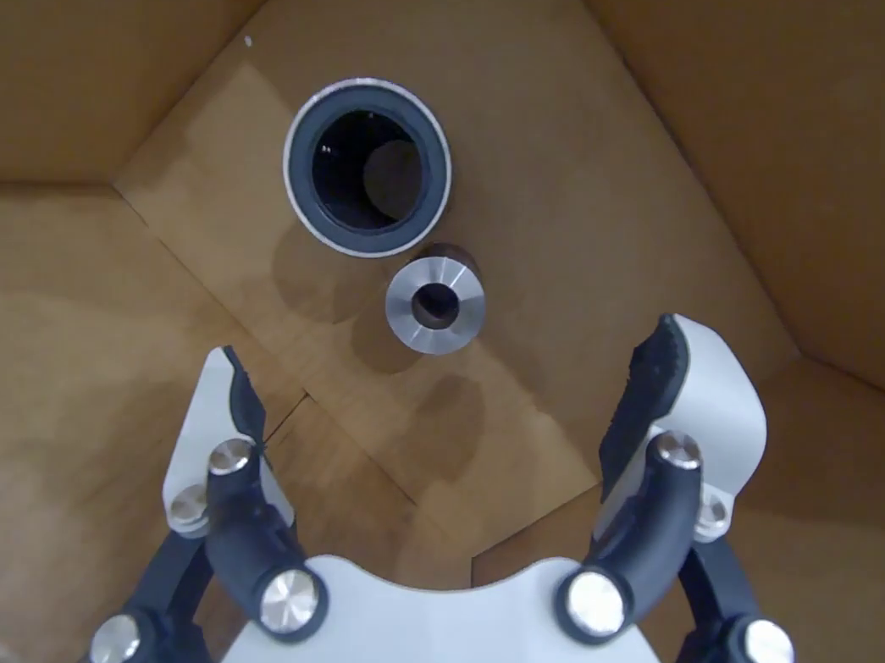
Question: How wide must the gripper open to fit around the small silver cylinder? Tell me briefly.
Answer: The small silver cylinder is roughly 0.039 metres across.

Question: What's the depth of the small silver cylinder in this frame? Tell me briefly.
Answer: Along the camera's viewing axis, the small silver cylinder is 0.157 metres out.

